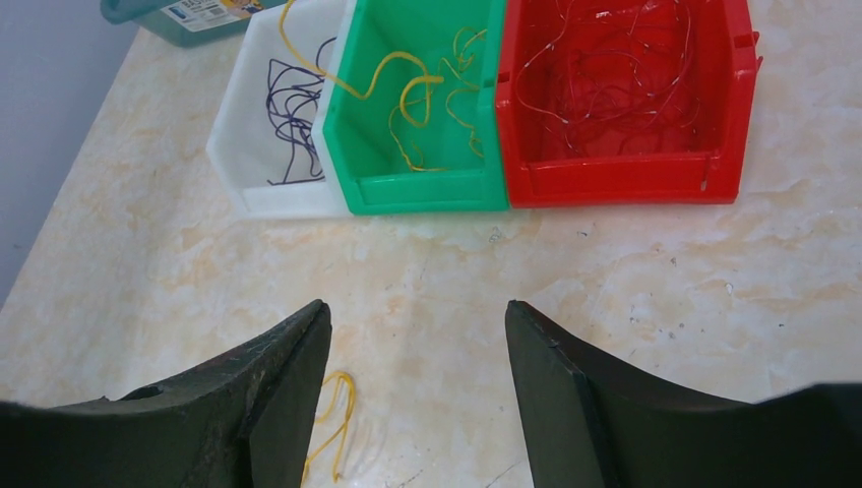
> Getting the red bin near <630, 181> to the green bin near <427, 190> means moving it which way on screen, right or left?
Left.
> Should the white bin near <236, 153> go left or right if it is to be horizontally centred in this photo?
Right.
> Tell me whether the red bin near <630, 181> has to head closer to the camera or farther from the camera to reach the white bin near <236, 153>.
Farther.
